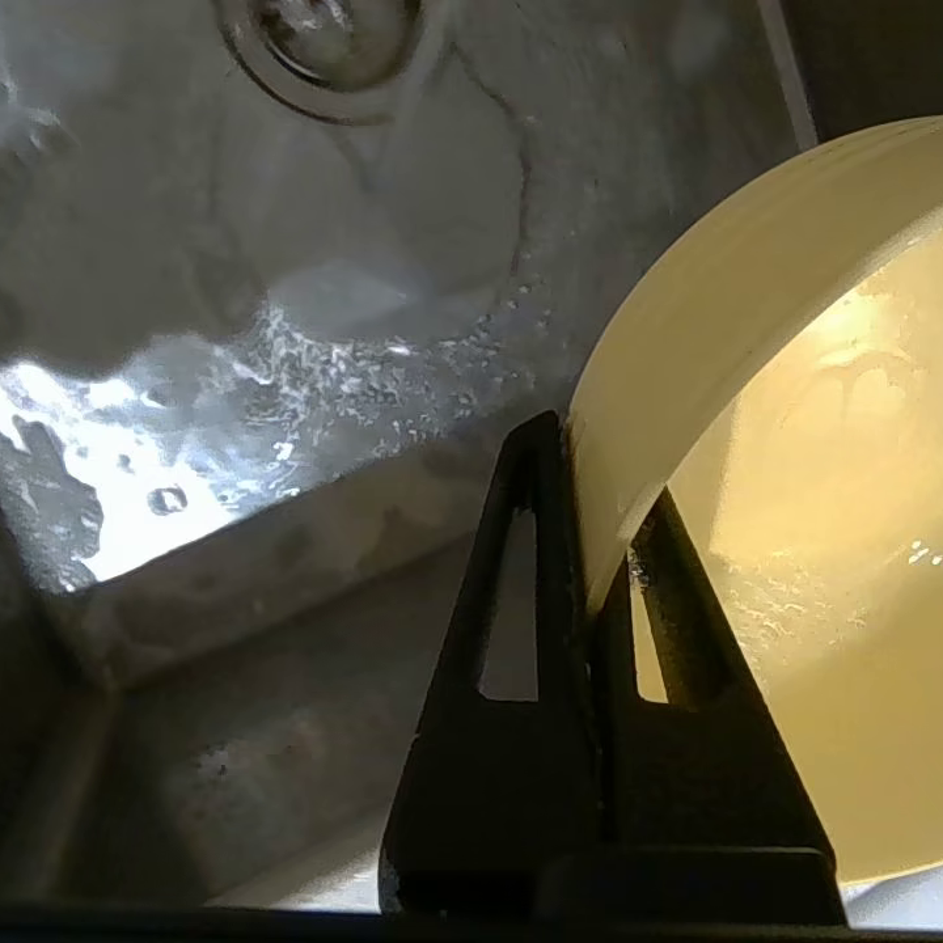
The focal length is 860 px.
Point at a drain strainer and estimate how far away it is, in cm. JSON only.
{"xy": [325, 50], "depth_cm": 45.0}
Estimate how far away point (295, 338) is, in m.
0.454
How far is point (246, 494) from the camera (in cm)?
44.4
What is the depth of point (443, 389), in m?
0.481
